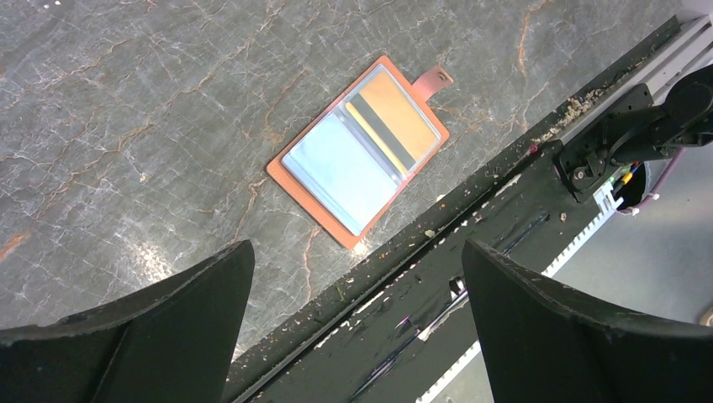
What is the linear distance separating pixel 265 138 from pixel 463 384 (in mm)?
318

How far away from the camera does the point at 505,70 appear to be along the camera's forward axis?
40.5cm

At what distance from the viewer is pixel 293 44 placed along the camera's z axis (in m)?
0.315

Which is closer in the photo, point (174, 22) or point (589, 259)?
point (174, 22)

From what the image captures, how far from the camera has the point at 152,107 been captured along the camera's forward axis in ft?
0.901

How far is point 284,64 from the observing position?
0.312 meters

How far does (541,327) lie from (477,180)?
34.1 cm

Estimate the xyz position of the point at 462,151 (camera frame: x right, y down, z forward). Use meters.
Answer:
(0.105, -0.054, 0.383)

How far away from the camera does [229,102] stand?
295mm

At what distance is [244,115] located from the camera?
300 mm

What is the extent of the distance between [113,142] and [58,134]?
3.3cm

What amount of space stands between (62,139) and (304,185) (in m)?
0.174

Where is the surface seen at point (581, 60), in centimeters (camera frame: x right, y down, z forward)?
(27.4, -17.9, 45.2)

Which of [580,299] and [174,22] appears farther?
[174,22]

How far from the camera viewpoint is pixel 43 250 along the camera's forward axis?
0.249 meters

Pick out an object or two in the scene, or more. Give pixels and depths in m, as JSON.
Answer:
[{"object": "holder", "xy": [360, 168], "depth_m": 0.329}, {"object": "orange credit card", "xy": [404, 113], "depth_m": 0.348}]

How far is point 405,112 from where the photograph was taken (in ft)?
1.147

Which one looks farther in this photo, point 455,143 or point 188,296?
point 455,143
